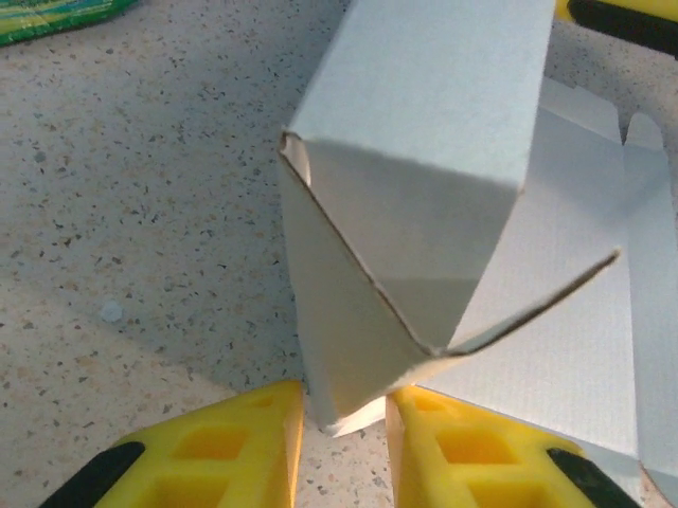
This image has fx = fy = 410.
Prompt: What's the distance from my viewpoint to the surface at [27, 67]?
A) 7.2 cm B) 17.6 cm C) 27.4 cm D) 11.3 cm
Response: B

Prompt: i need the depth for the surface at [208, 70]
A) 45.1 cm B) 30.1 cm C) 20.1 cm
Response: C

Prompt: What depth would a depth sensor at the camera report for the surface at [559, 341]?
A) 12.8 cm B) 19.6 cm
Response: B

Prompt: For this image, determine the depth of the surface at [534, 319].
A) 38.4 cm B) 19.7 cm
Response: B

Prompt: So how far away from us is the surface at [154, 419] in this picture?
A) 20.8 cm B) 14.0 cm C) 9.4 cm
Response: B

